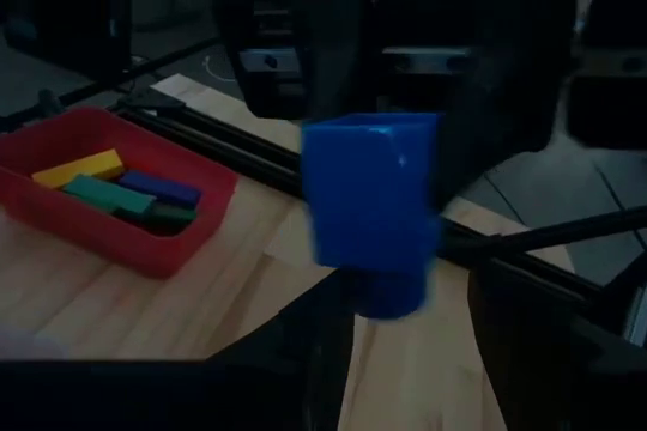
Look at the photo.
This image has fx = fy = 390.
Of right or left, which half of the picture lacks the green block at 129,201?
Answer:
Right.
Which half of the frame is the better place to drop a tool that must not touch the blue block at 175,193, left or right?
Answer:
Right.
